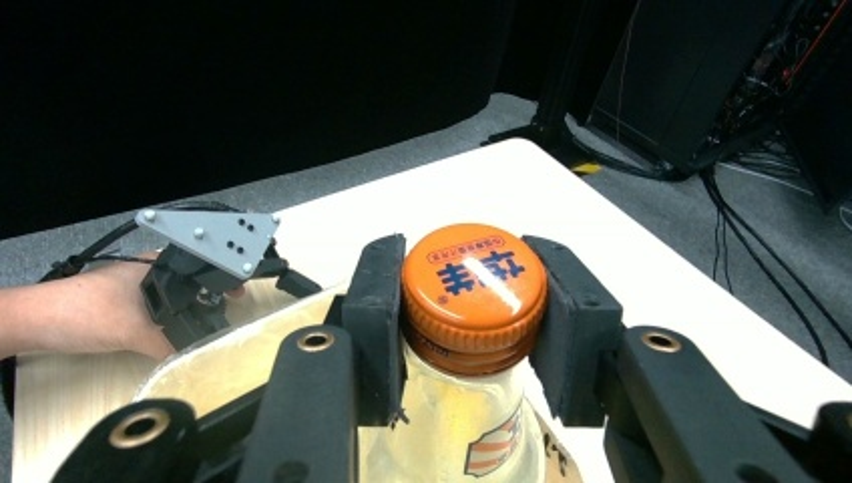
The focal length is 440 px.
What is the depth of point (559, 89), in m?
1.489
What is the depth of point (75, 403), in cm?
32.8
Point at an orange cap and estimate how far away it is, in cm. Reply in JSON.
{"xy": [475, 276], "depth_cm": 8.3}
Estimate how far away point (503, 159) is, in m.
0.586
